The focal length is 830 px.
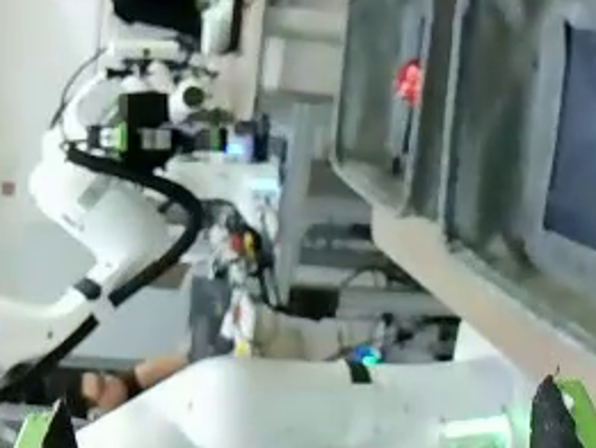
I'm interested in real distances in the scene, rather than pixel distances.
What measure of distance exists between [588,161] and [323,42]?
78.35 inches

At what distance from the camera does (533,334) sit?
65.9cm

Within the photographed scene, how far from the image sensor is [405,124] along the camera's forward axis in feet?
3.156

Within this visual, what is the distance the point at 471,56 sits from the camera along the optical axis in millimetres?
631

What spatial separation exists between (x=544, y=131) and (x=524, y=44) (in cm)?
7.0

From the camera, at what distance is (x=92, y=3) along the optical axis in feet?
17.739

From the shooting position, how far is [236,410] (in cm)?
85.8

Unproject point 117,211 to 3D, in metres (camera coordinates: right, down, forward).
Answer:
(-0.203, -0.014, 0.929)

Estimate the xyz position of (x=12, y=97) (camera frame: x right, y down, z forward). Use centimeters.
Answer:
(-193.5, -85.5, 542.0)

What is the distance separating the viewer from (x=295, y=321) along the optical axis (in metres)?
2.577

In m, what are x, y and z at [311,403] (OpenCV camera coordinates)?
(0.015, 0.196, 0.904)

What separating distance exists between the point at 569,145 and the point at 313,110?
1.755 meters

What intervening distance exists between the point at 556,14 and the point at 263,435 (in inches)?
20.49

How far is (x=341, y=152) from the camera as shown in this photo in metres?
0.990

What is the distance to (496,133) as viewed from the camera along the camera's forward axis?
650mm

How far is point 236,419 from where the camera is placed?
0.856 metres

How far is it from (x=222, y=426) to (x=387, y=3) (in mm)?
511
